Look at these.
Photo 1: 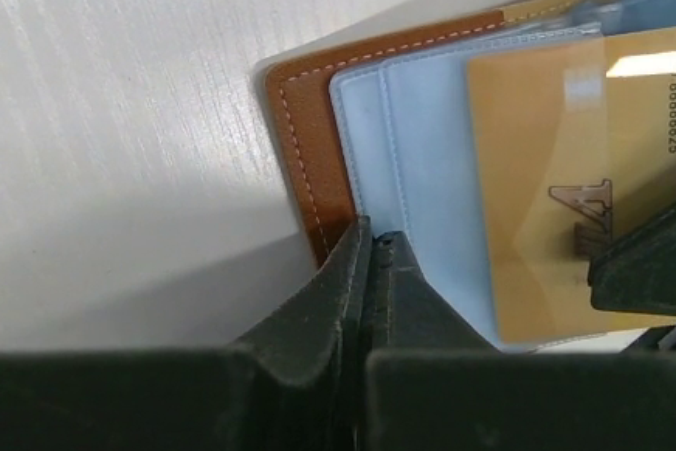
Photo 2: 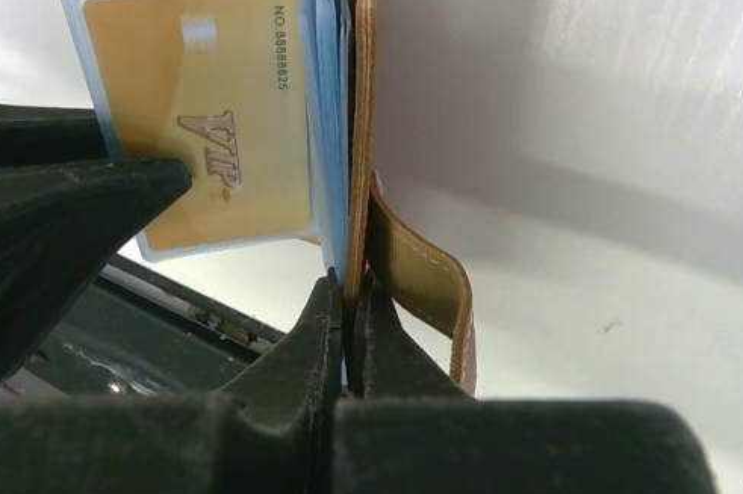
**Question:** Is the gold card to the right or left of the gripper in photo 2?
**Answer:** Left.

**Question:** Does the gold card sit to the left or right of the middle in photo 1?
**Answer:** Right.

